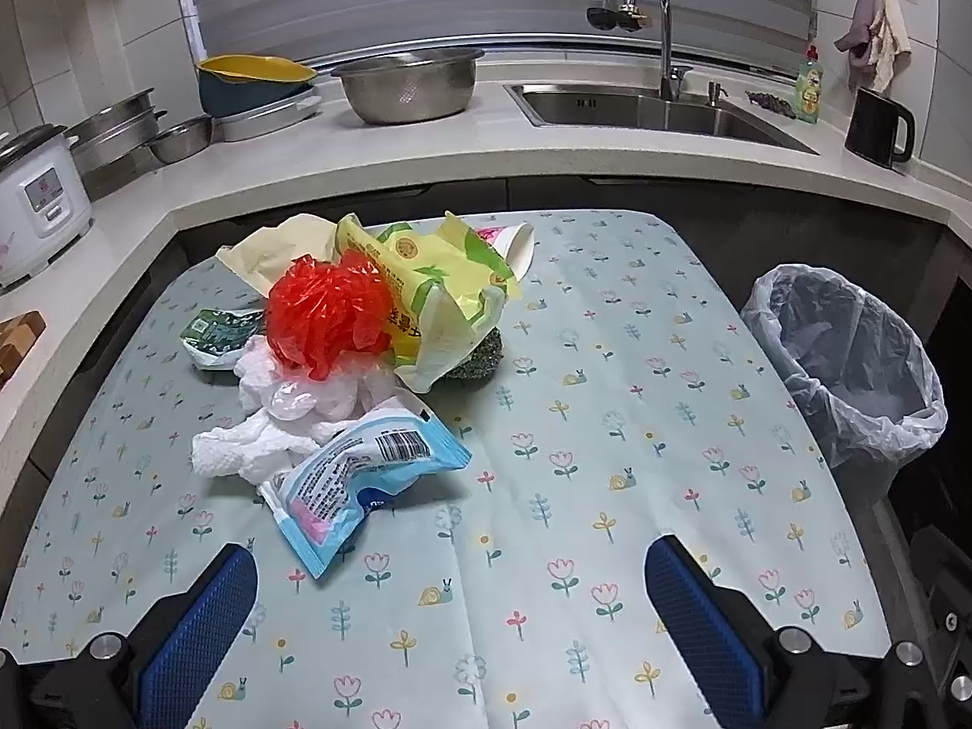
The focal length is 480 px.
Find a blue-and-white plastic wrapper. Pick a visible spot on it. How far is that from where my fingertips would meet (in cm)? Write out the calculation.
Where the fingertips would meet: at (445, 528), depth ≈ 13.1 cm
Blue-and-white plastic wrapper: at (322, 500), depth ≈ 25.6 cm
Forward = object depth - fingertip depth = 25.6 - 13.1 = 12.5 cm
Right of the fingertips ≈ -6.9 cm
Down from the fingertips ≈ 1.9 cm
Total distance = sqrt(forward^2 + right^2 + down^2) = sqrt(12.5^2 + (-6.9)^2 + 1.9^2) = 14.4 cm
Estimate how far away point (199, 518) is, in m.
0.307
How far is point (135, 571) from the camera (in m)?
0.280
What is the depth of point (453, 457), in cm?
27.3
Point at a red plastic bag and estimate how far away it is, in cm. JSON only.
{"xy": [326, 311], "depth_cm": 27.6}
